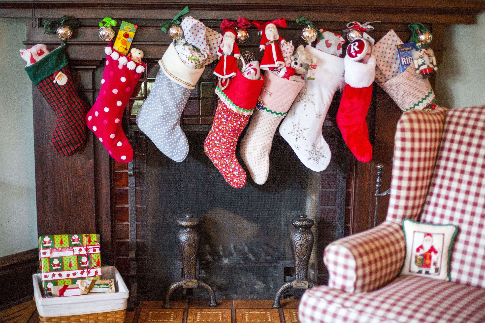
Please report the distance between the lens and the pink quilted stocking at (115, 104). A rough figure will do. Maybe 2.2 m.
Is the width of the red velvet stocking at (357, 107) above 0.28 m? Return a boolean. false
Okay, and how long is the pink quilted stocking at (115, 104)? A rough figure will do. Estimated 0.4 m.
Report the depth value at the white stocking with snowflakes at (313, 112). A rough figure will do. 2.2 m from the camera.
